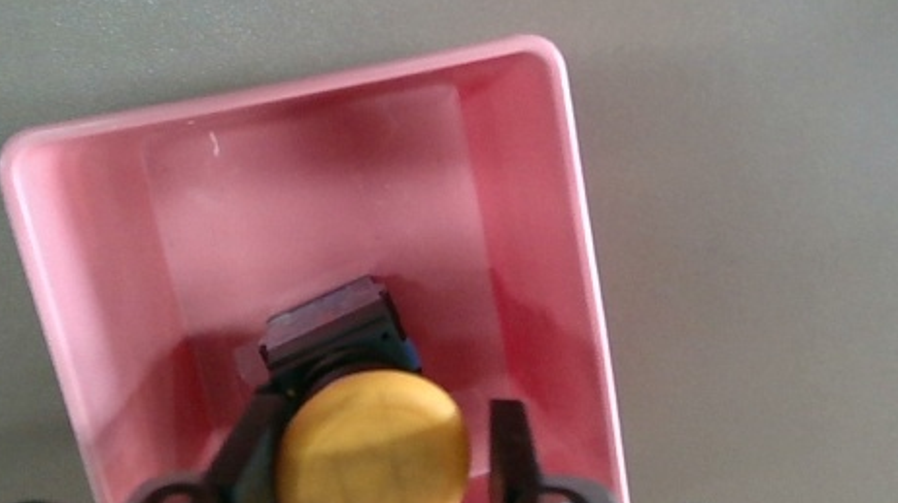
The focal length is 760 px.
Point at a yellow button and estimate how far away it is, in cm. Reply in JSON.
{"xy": [370, 469], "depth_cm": 14.6}
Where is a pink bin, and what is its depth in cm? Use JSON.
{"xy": [175, 224], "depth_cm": 21.1}
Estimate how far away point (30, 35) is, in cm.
19.8
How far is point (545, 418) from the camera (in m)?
0.212
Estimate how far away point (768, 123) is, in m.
0.242
